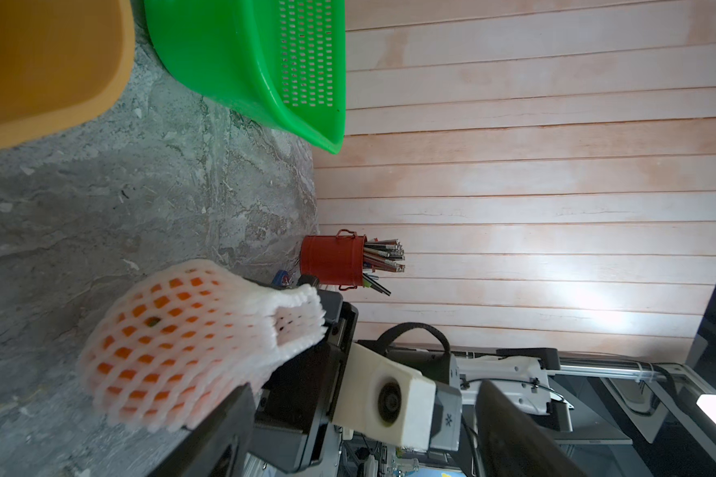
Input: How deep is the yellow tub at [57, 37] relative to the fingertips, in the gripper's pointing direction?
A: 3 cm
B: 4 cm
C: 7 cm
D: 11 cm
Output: C
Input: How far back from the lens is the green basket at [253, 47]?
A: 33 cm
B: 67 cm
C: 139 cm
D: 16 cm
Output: D
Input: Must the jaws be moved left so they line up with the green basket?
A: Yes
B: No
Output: A
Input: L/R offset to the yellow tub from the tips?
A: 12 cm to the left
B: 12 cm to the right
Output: A
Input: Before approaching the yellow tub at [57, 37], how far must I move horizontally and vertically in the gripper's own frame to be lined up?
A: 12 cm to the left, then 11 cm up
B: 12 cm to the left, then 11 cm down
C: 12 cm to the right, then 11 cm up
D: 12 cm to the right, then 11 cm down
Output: A
